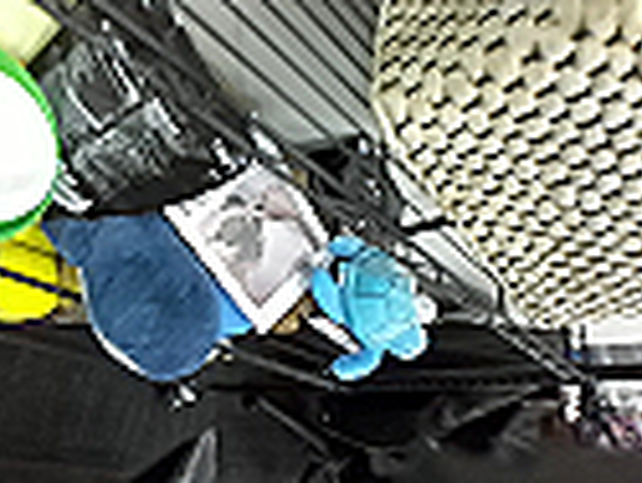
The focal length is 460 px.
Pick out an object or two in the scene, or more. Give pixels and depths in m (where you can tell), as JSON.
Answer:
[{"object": "picture card", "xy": [249, 238], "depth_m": 0.640}, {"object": "green bowl", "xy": [7, 53]}]

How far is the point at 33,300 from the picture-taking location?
728 mm

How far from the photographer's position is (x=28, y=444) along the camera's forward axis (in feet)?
3.171

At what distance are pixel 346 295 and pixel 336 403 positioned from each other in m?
0.798

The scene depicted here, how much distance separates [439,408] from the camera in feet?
3.795

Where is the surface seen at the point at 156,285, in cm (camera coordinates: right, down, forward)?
(-19.6, 5.2, 53.1)

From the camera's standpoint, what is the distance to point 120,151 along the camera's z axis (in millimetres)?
484

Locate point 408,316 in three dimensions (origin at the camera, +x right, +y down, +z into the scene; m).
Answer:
(0.125, 0.109, 0.682)

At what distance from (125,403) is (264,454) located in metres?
0.586

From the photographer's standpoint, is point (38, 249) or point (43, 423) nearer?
point (38, 249)

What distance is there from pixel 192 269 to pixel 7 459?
0.776m

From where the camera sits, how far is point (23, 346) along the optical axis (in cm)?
100.9

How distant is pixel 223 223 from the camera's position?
614mm

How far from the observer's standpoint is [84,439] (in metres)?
1.077

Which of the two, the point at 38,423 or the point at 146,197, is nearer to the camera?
the point at 146,197

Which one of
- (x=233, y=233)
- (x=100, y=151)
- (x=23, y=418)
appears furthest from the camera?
(x=23, y=418)

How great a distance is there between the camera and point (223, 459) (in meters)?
1.415

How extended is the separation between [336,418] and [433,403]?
32.5cm
